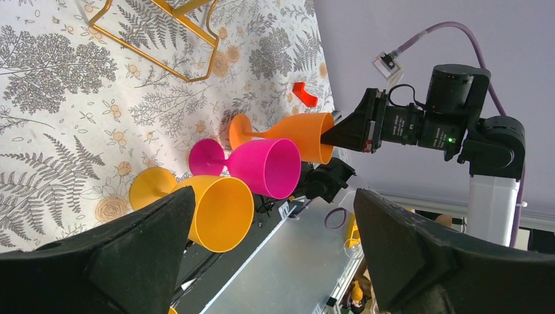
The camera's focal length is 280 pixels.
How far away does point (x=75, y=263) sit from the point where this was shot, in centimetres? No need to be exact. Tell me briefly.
Point (x=75, y=263) appears at a camera distance of 6cm.

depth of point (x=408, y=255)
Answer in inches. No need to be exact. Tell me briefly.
The camera sees point (x=408, y=255) at a depth of 3in.

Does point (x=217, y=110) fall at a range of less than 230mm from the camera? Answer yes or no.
no

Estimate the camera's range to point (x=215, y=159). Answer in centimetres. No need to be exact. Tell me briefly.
Point (x=215, y=159) has a depth from the camera of 49cm.

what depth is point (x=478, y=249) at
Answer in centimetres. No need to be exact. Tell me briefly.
Seen from the camera, point (x=478, y=249) lies at a depth of 7cm.

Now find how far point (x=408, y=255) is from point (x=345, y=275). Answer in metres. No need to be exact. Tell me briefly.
The distance from point (x=345, y=275) to point (x=408, y=255) is 0.97m.

